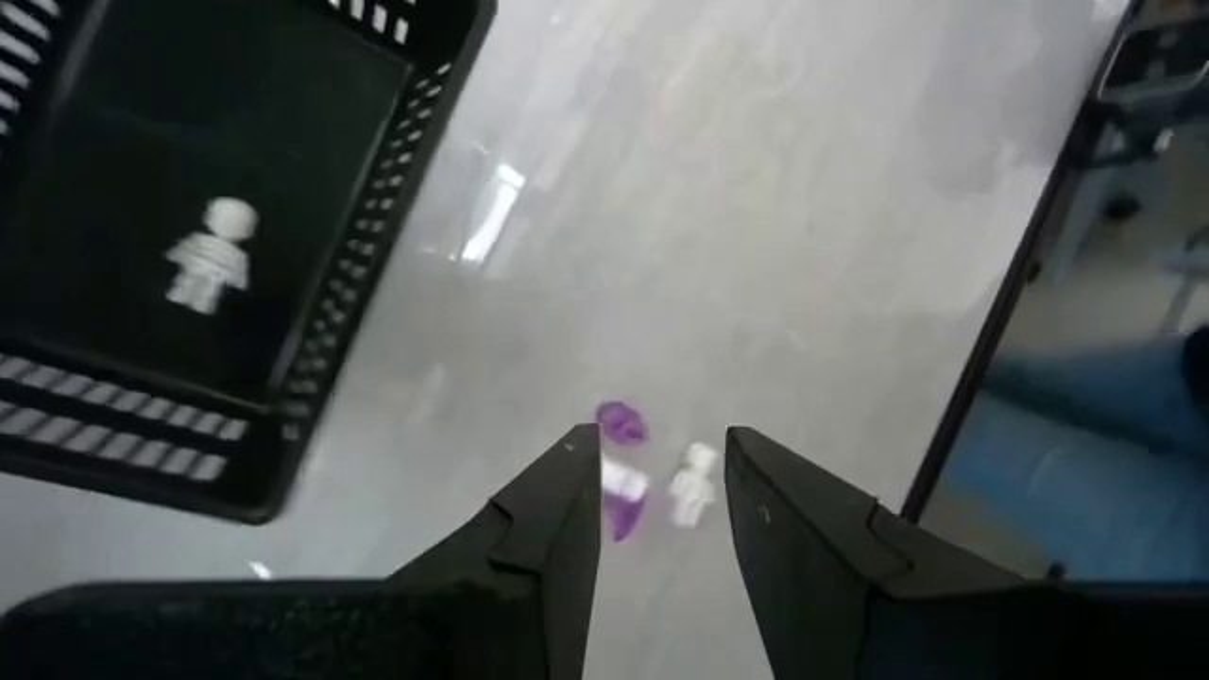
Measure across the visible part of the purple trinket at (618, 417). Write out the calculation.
True span ≈ 2.2 cm
Edge pixels: (610, 401), (633, 447)
Apparent span = √((633 − 610)² + (447 − 401)²) = 51 px
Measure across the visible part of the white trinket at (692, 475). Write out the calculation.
True span ≈ 3.9 cm
Edge pixels: (688, 528), (695, 442)
Apparent span = √((695 − 688)² + (528 − 442)²) = 86 px
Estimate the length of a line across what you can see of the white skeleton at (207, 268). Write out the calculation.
True span ≈ 3.4 cm
Edge pixels: (201, 312), (217, 199)
Apparent span = √((217 − 201)² + (312 − 199)²) = 114 px
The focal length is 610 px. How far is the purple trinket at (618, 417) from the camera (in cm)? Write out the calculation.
Distance = focal length × true span ÷ apparent span = 610 × 2.2 ÷ 51 = 26.3 cm
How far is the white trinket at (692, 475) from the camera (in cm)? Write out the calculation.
Distance = focal length × true span ÷ apparent span = 610 × 3.9 ÷ 86 = 27.7 cm
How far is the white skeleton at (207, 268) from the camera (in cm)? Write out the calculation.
Distance = focal length × true span ÷ apparent span = 610 × 3.4 ÷ 114 = 18.2 cm
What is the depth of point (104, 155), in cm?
17.4
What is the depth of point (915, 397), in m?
0.309
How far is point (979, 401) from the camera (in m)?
0.325
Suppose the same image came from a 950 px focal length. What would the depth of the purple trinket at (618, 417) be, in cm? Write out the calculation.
Distance = focal length × true span ÷ apparent span = 950 × 2.2 ÷ 51 = 41.0 cm
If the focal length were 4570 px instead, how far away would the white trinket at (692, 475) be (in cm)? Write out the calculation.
Distance = focal length × true span ÷ apparent span = 4570 × 3.9 ÷ 86 = 207.2 cm
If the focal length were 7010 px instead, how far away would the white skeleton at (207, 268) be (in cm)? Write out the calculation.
Distance = focal length × true span ÷ apparent span = 7010 × 3.4 ÷ 114 = 209.1 cm
